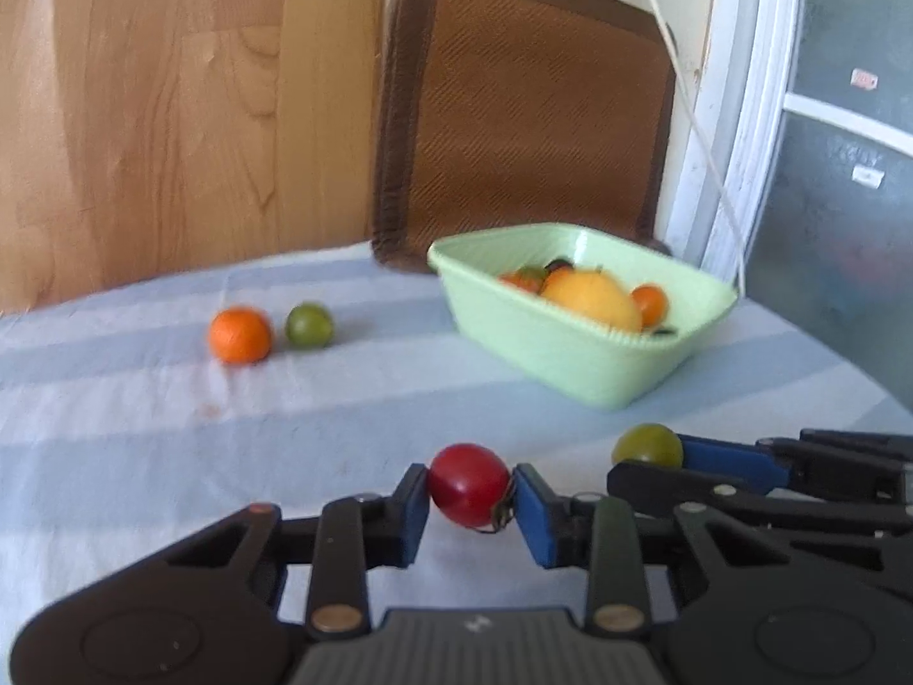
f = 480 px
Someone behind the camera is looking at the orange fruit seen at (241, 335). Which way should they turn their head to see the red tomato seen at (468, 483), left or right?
right
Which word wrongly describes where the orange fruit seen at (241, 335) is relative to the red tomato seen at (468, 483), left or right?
right
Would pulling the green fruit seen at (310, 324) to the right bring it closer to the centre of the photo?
yes
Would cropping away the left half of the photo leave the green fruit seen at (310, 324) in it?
no
